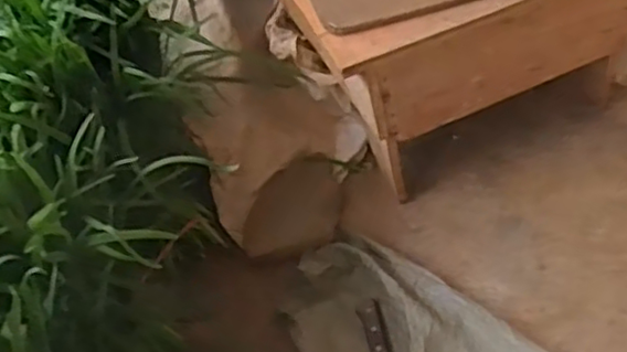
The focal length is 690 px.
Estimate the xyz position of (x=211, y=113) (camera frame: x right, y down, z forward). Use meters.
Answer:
(-0.138, -0.087, 1.051)

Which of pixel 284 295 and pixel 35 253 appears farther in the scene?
pixel 284 295

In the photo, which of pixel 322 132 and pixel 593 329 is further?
pixel 322 132

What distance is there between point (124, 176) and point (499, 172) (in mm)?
580

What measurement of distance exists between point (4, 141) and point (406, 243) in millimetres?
548

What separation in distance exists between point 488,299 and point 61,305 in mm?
551

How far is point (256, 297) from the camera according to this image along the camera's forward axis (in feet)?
3.369

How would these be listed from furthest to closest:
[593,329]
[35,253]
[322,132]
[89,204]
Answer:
[322,132] → [593,329] → [89,204] → [35,253]

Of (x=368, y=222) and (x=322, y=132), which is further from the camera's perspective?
(x=322, y=132)

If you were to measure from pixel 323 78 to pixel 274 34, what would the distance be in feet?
0.548

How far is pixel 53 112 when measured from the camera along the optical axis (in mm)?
789

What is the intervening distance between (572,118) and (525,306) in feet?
1.218

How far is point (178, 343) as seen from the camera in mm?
977

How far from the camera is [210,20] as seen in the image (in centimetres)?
115.7

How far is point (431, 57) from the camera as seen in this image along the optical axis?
90.8 cm

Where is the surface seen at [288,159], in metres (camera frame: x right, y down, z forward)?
(-0.034, -0.025, 1.180)

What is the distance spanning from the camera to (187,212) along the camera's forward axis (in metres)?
1.028

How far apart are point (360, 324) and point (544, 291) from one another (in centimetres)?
27.5

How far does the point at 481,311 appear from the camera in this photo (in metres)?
0.923

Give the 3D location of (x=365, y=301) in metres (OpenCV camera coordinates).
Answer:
(0.078, 0.183, 0.991)

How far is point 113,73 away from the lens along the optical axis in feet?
3.003

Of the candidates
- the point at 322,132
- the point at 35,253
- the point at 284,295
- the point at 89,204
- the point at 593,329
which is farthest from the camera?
the point at 322,132

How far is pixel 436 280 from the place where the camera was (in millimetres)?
982
